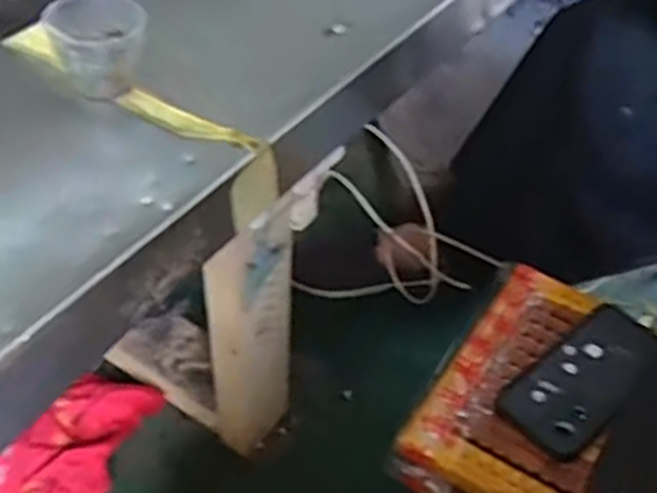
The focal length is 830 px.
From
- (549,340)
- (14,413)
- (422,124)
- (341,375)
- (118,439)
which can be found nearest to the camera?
(14,413)

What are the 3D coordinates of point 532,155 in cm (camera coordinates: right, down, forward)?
(27.5, -12.2, 111.0)

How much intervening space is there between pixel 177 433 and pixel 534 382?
62.4 cm

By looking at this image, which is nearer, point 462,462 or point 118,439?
point 462,462

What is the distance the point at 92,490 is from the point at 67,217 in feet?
2.433

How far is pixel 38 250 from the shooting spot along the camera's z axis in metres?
0.471

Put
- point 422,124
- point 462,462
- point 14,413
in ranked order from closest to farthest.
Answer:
1. point 14,413
2. point 462,462
3. point 422,124

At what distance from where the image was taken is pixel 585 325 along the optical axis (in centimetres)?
76.7

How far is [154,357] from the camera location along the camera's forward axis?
3.896ft

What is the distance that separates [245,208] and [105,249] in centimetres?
10.5

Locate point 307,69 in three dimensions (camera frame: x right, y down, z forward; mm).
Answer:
(-17, -144, 679)

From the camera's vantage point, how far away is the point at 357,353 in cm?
137.4

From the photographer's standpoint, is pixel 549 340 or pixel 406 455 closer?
pixel 406 455

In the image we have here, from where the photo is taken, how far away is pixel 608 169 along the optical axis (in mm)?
1021

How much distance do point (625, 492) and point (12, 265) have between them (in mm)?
459

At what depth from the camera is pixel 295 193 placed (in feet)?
2.916

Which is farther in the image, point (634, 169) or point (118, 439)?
point (118, 439)

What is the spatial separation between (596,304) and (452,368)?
0.176 m

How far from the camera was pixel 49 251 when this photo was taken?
471 millimetres

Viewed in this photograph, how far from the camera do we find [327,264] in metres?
1.389

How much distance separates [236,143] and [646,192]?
2.101 ft

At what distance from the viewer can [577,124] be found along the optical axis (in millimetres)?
1009

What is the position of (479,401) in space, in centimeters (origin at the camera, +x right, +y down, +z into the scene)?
(13.0, 13.3, 70.8)
